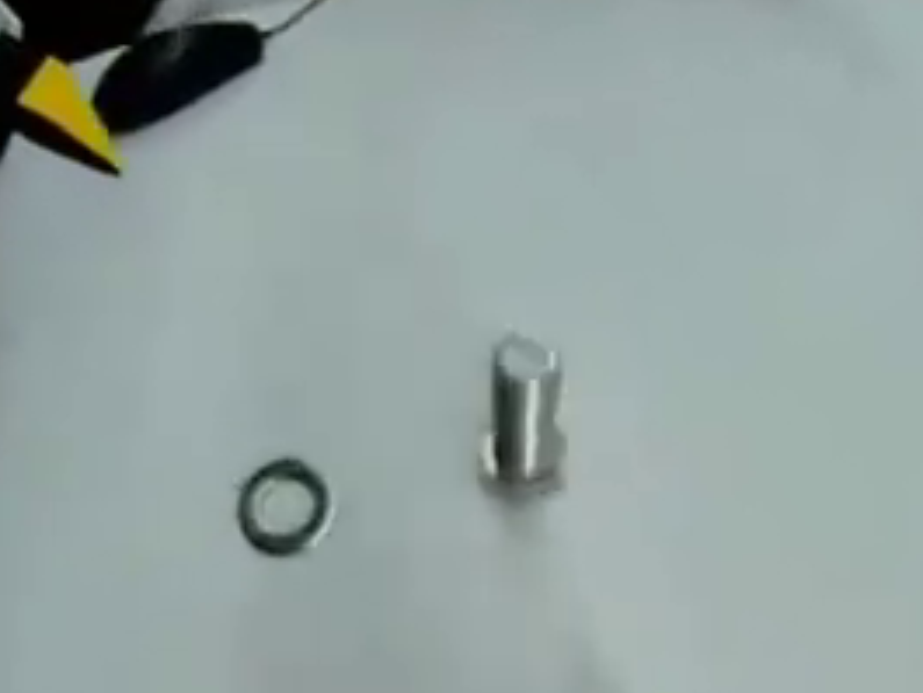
What gripper opening do I need for the small washer at pixel x=287, y=478 (mm)? A rough figure will do. Digits only. 33
What's the range from the camera to the small washer at pixel x=287, y=478 (mm)? A rough figure will do. Digits only. 252
Need depth of the mouse from the camera. Answer in mm. A rough figure will do. Digits only. 337
